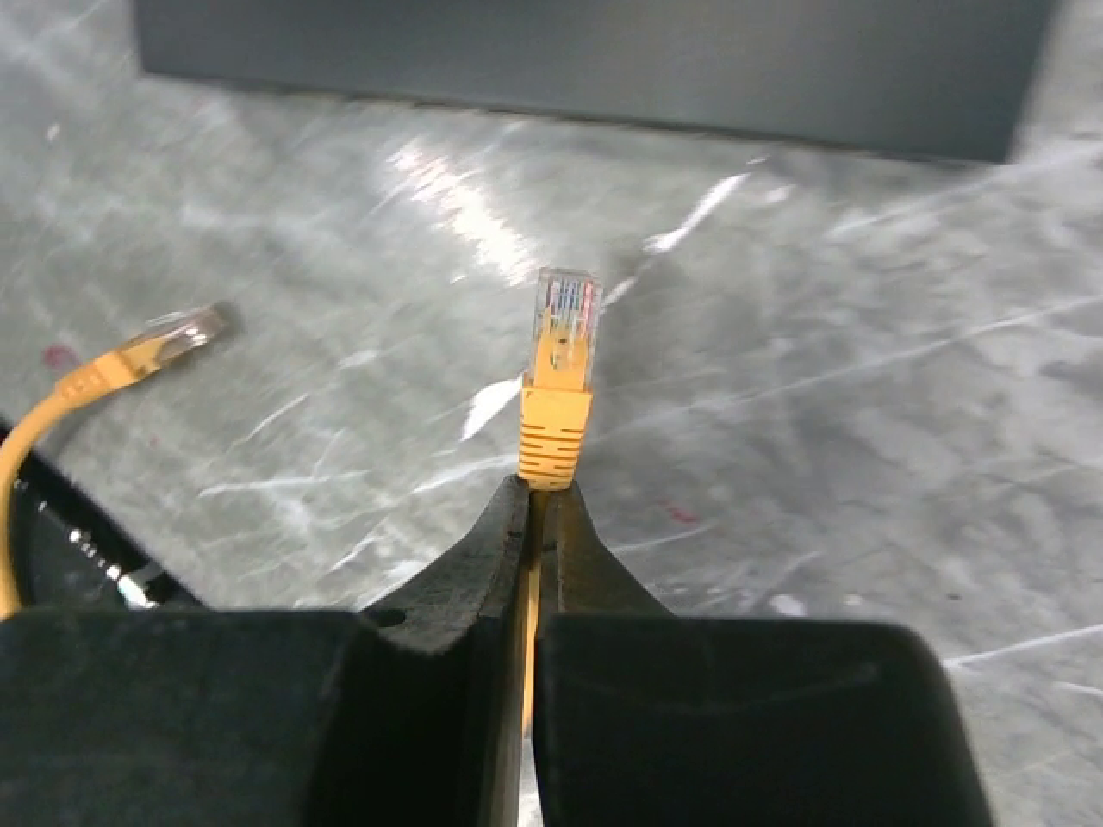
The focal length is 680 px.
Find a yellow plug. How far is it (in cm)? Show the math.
Position in the image: (557, 397)
Edges: (524, 377), (590, 385)
Size in pixels = √((590 - 524)² + (385 - 377)²) = 66 px
True size ≈ 1.2 cm
Distance = focal length · true size / size in pixels = 680 · 1.2 / 66 = 12.4 cm
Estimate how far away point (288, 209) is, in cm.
15.9
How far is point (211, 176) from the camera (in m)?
0.160
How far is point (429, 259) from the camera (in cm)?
15.6
